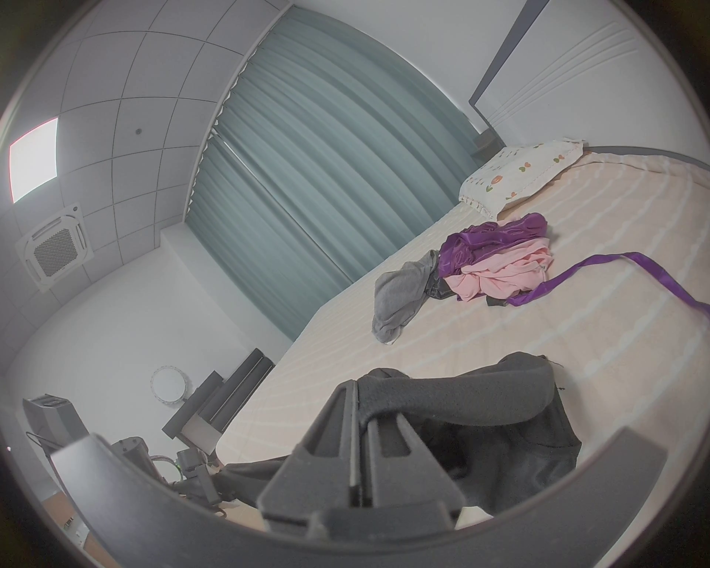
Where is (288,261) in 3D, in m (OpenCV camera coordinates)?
(-0.748, -0.265, 2.115)

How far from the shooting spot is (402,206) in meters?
1.49

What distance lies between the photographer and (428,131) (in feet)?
3.74

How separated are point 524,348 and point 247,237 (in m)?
2.58

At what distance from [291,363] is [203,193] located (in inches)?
103.16

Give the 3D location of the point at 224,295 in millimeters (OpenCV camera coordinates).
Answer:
(-1911, 158, 2492)

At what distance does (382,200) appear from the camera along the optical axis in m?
1.51

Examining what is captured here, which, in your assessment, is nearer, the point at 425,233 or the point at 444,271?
the point at 444,271

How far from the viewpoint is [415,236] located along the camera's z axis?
1.57m

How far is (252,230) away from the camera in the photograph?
206.6cm

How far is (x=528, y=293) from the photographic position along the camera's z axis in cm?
25.7

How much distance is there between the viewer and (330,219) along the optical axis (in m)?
1.73

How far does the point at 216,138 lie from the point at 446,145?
2.45 metres

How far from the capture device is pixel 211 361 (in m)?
2.22

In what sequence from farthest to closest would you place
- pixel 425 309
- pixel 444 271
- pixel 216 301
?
pixel 216 301, pixel 425 309, pixel 444 271

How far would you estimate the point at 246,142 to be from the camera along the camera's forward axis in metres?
1.55

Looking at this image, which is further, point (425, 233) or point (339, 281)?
point (339, 281)

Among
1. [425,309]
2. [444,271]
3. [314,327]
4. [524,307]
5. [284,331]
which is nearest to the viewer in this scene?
[524,307]

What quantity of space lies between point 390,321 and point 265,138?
2.05m

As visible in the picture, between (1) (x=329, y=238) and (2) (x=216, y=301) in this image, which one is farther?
(2) (x=216, y=301)

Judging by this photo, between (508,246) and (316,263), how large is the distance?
184.6 centimetres

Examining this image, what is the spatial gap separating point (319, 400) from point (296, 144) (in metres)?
1.91

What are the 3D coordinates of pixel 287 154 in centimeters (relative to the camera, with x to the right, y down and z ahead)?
(-62.4, -121.4, 152.0)
